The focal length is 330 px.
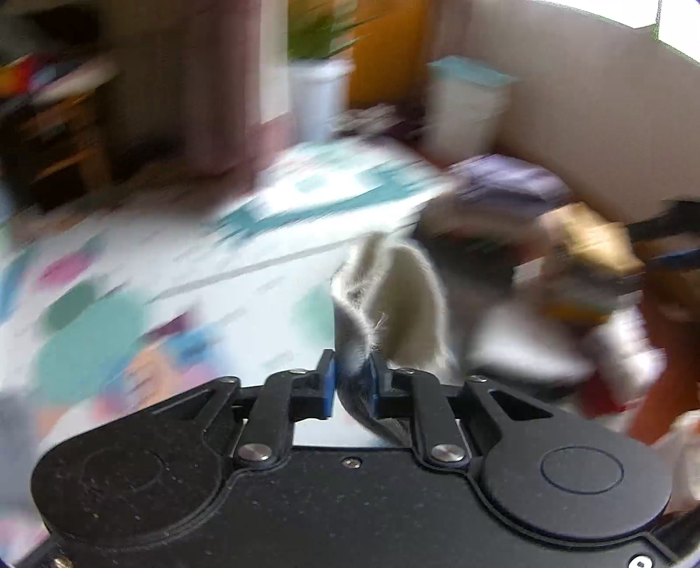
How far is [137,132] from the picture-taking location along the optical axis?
3.461 ft

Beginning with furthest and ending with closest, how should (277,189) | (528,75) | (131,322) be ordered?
1. (528,75)
2. (277,189)
3. (131,322)

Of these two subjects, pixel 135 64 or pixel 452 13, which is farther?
pixel 452 13

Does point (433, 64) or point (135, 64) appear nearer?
point (135, 64)

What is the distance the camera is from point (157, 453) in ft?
0.17

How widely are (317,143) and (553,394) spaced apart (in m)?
1.28

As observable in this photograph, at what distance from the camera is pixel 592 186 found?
1.13 m

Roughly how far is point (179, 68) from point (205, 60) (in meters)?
0.45

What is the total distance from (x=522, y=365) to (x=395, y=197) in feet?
2.29

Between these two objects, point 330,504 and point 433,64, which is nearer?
point 330,504

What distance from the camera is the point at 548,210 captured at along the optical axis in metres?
0.52

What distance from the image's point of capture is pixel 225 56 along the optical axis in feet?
1.97

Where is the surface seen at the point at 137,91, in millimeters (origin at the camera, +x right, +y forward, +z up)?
(-865, 936, 778)

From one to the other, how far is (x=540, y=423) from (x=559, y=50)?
1.72 m

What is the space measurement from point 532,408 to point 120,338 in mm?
723

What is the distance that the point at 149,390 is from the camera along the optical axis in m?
0.49

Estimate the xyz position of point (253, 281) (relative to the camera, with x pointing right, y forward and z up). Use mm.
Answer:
(-220, 716, 4)

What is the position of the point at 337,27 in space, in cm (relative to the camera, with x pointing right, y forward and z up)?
(-5.9, 111.6, 113.2)

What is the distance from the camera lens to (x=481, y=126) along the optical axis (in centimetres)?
129.3

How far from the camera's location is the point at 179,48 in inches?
35.50

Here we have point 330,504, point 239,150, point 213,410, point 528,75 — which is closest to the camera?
point 330,504

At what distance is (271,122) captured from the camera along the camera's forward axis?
860 millimetres

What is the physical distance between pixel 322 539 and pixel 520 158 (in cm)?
178.7
